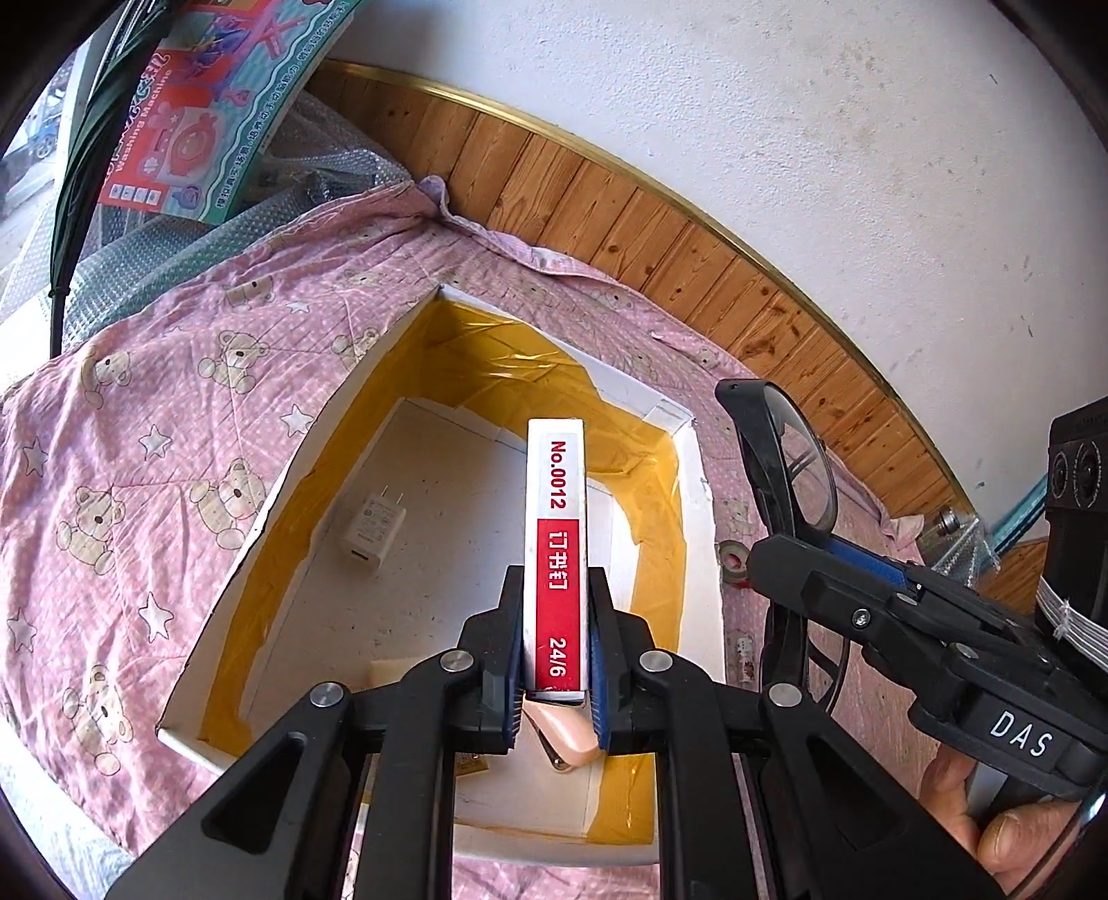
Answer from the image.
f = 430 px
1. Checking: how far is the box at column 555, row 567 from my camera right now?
9.6cm.
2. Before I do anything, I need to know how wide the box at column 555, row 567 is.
1.4cm.
